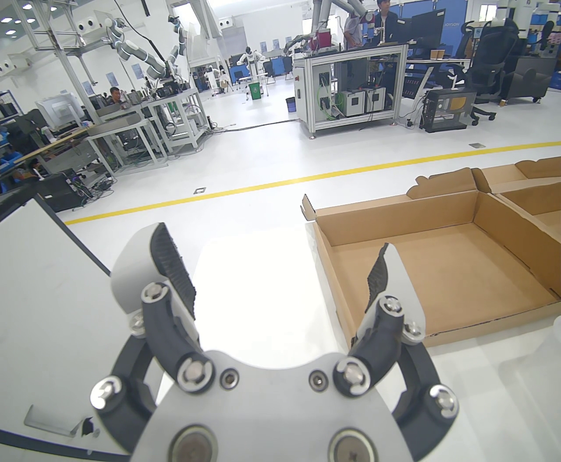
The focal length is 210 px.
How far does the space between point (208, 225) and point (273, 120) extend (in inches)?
117.82

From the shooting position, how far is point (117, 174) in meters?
3.162

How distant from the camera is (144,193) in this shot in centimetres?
249.8

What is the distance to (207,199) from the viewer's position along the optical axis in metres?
2.093

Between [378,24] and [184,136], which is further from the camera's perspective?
[184,136]

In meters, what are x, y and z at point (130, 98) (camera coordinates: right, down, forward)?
(-2.180, -2.067, 3.039)

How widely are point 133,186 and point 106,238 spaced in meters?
1.105

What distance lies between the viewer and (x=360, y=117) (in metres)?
2.700

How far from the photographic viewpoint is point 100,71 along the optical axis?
11.946ft

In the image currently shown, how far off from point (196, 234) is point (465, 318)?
66.36 inches

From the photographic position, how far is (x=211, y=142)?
3.522 meters

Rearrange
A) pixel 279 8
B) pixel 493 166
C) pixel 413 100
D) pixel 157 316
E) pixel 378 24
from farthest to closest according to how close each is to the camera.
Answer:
1. pixel 279 8
2. pixel 413 100
3. pixel 378 24
4. pixel 493 166
5. pixel 157 316

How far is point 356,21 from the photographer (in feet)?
8.185

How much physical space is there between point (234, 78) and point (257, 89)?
3.640ft

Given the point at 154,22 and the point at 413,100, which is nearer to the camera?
the point at 413,100

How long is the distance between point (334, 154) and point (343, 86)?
1191 millimetres

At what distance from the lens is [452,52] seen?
2262 millimetres

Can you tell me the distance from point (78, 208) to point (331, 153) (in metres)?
3.212

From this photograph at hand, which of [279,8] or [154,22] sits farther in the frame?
[279,8]

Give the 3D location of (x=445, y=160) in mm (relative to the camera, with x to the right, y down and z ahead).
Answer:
(1616, -686, 1875)

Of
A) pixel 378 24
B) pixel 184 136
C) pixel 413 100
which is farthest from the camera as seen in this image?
pixel 184 136

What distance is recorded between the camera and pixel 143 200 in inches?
92.99

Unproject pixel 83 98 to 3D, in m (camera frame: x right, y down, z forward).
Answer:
(-2.920, -2.085, 2.967)
